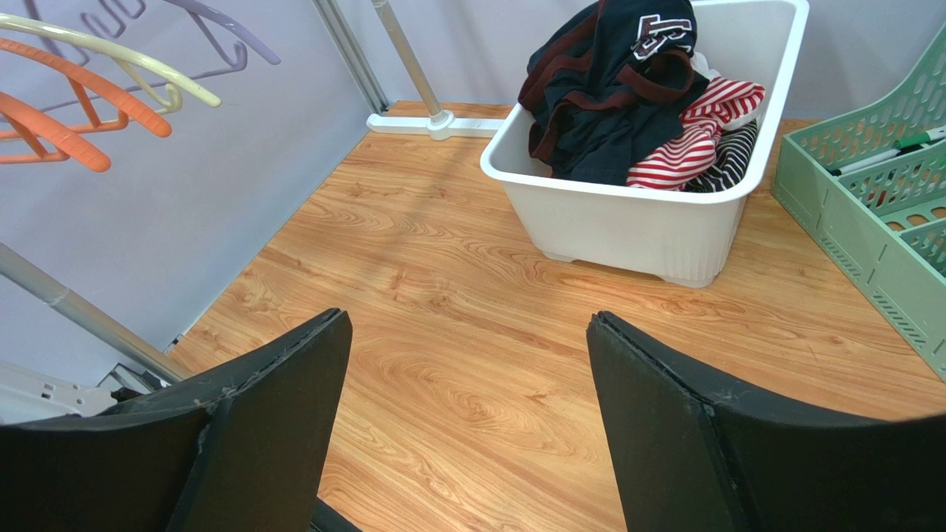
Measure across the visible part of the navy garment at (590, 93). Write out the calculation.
Real size: about 19.8 cm
Endpoints: (520, 93), (701, 93)
Size in pixels = 701 - 520 = 181 px
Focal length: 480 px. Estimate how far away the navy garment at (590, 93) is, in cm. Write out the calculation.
Depth = focal length * real size / size in pixels = 480 * 19.8 / 181 = 52.5 cm
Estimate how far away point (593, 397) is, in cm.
49.9
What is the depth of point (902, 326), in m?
0.43
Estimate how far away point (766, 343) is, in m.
0.48
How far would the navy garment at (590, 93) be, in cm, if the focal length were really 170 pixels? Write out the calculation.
Depth = focal length * real size / size in pixels = 170 * 19.8 / 181 = 18.6 cm
